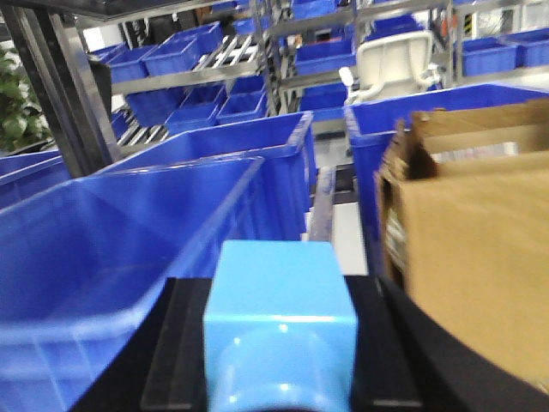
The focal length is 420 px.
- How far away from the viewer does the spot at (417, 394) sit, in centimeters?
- ~7.6 cm
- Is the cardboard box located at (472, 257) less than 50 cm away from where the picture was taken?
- Yes
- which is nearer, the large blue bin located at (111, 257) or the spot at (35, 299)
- The spot at (35, 299)
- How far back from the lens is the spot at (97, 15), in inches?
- ~33.9 in
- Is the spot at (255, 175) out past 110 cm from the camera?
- No
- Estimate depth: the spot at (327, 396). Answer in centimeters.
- ~7.7 cm
